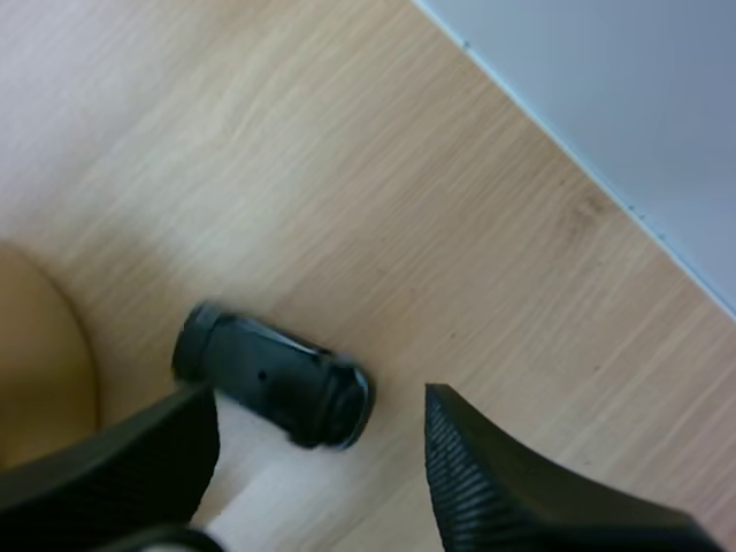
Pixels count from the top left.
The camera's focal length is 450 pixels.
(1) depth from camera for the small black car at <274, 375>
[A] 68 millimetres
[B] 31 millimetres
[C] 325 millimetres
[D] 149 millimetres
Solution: D
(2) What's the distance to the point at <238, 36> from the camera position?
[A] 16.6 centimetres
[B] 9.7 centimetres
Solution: A
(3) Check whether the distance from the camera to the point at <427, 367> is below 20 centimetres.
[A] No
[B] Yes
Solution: B
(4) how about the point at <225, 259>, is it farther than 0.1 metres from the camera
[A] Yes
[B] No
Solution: A
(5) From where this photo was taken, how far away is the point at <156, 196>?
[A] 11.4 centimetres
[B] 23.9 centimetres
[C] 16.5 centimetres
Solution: C
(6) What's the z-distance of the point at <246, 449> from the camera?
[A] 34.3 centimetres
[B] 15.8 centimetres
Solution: B
